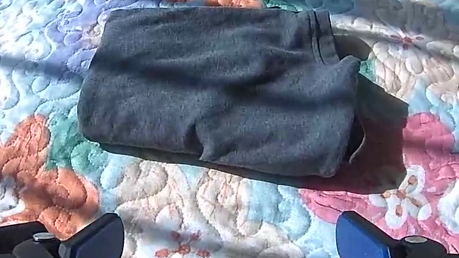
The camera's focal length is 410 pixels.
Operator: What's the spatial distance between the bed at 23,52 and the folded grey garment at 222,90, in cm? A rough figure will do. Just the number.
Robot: 24
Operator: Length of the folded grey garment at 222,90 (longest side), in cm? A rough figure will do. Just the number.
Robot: 24
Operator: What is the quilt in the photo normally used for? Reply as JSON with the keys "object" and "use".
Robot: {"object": "quilt", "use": "covering a bed"}
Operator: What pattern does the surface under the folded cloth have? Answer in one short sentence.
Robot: It has a colourful floral pattern with quilted stitching.
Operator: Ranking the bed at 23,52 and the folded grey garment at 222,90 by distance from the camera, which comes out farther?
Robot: bed
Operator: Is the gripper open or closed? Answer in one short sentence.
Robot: The gripper is open.
